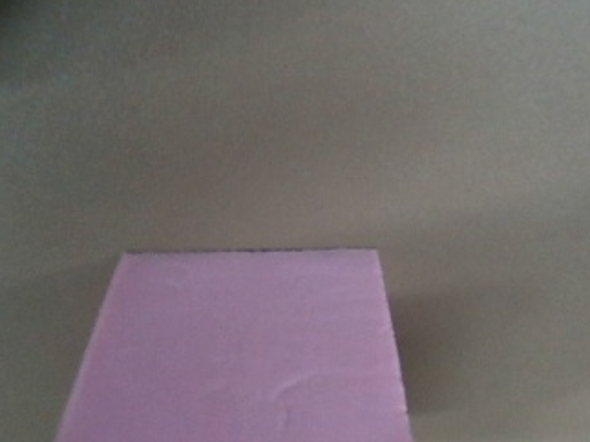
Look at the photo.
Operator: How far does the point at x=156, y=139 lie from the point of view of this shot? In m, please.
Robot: About 0.148 metres
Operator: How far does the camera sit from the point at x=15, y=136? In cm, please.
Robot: About 14.8 centimetres
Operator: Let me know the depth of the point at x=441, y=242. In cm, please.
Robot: About 16.0 centimetres
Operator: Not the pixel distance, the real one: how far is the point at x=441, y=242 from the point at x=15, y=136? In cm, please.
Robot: About 9.5 centimetres
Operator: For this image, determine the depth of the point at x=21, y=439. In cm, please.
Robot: About 19.8 centimetres
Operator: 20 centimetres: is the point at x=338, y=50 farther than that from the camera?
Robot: No
